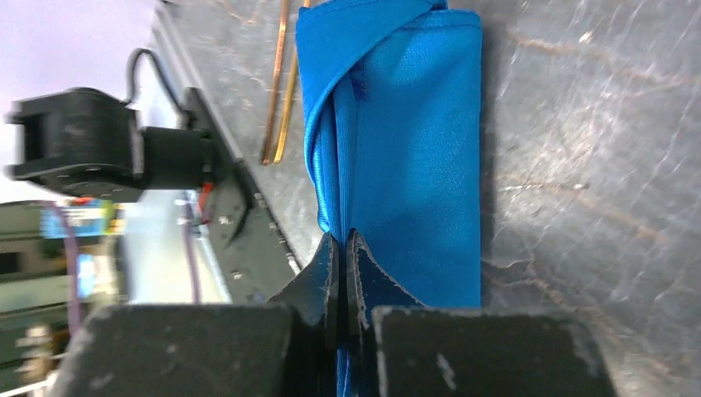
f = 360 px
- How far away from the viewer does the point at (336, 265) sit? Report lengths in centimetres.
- about 10.4 cm
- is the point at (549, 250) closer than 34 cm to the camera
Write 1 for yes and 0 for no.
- 1
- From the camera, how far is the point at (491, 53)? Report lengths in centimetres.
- about 16.1 cm
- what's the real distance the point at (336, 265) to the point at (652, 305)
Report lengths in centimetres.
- about 11.0 cm
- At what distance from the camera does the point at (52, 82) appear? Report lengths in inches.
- about 20.8 in
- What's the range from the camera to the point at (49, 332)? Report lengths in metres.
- about 3.465 m
